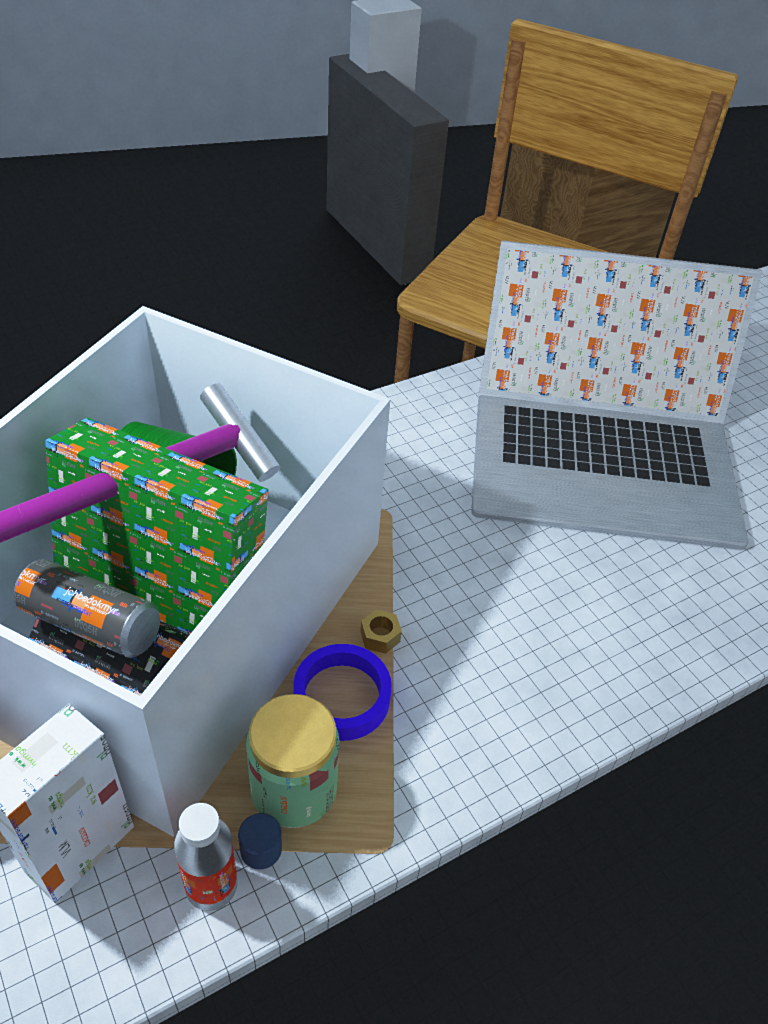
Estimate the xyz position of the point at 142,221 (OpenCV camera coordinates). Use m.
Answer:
(-0.723, -0.869, 2.728)

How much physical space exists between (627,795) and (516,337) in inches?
32.81

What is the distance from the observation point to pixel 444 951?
1.371 metres

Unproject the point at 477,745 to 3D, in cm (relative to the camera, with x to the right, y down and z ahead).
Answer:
(9.2, 23.0, 89.8)

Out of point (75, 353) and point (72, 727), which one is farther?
point (75, 353)

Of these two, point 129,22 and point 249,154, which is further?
point 249,154

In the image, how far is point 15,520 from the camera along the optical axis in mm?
782

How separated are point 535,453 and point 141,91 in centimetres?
236.1

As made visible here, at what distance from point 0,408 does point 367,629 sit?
1509mm

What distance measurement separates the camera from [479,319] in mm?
1699

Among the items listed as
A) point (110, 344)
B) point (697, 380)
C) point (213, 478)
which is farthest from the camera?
point (697, 380)

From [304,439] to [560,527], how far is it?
333 mm

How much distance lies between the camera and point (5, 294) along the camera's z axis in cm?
243.5

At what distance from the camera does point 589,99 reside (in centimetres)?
170.0

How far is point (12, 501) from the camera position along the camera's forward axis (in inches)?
35.36

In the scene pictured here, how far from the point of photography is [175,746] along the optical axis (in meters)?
0.737

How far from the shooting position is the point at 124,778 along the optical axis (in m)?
0.773

